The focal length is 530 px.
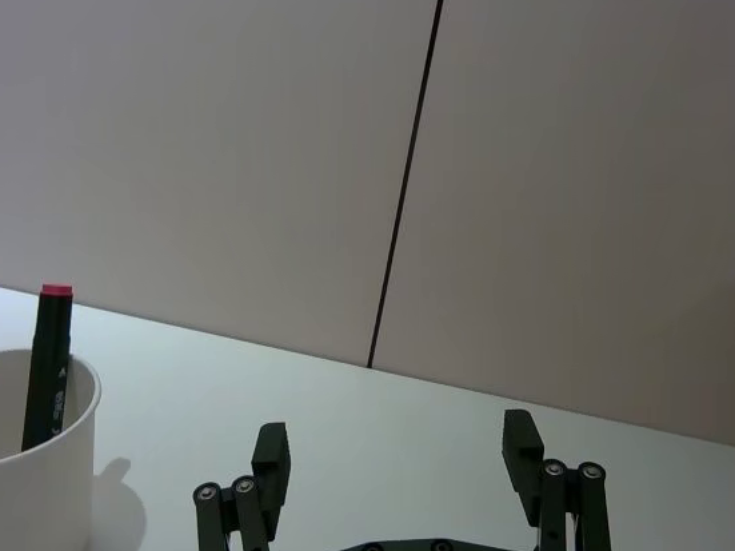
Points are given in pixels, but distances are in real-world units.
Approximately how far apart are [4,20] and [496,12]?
0.382 m

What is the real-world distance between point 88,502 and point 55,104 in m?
0.326

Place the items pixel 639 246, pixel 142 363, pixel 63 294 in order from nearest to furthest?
pixel 63 294
pixel 639 246
pixel 142 363

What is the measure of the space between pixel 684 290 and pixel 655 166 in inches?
4.50

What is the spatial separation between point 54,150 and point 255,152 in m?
0.185

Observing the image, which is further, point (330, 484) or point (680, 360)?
point (680, 360)

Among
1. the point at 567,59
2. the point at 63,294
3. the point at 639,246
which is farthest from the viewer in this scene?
the point at 639,246

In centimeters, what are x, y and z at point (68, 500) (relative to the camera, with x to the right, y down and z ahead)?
(-15.3, 11.6, 27.2)

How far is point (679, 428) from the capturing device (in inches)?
19.49

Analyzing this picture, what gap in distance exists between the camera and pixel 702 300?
1.420 feet

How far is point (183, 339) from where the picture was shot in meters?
0.511

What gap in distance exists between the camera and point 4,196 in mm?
496

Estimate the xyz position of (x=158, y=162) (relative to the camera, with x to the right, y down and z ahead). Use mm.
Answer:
(-180, -98, 457)

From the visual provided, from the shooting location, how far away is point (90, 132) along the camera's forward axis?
0.454 meters

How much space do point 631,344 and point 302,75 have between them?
364 mm

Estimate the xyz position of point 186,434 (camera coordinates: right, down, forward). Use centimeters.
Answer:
(-14.1, 12.4, 41.1)

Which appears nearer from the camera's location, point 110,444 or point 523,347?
point 110,444

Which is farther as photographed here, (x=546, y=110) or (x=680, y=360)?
(x=680, y=360)

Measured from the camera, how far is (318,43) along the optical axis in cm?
39.3

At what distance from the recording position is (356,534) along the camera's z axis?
36.4 cm

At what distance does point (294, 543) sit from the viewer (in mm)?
352

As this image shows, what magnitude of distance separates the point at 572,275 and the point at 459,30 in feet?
0.716

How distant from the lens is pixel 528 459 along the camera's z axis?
15.9 cm
